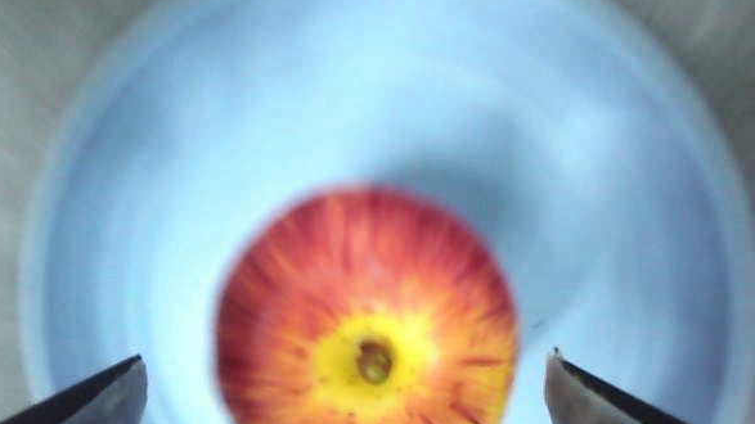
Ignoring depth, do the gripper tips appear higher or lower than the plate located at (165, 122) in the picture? Lower.
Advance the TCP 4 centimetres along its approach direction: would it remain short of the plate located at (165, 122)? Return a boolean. True
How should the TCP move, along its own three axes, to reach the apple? Right: 0.3 centimetres, up: 1.4 centimetres, back: 1.2 centimetres.
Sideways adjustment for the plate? Left: 6.2 centimetres.
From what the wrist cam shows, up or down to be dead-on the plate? Up.
